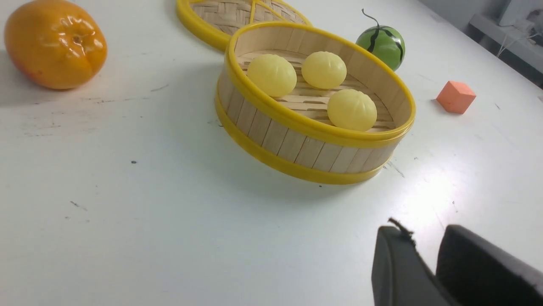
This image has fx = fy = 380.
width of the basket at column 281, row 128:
0.195m
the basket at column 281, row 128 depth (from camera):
0.354m
